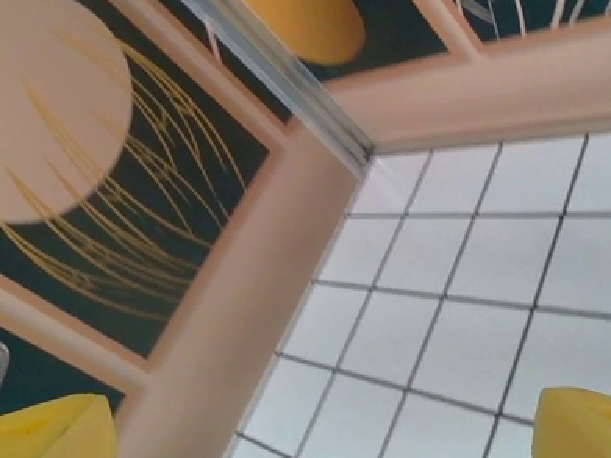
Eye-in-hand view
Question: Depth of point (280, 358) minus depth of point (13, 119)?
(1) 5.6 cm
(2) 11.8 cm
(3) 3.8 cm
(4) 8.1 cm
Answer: (2)

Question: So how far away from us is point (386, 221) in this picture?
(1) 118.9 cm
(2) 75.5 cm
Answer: (2)

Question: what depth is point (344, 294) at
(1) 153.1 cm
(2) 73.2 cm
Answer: (2)

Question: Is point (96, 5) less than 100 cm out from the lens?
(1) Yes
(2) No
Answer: (1)

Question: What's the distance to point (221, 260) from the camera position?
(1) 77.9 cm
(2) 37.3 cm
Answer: (1)

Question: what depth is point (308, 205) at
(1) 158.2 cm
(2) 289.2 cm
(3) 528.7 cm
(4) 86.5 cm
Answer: (4)

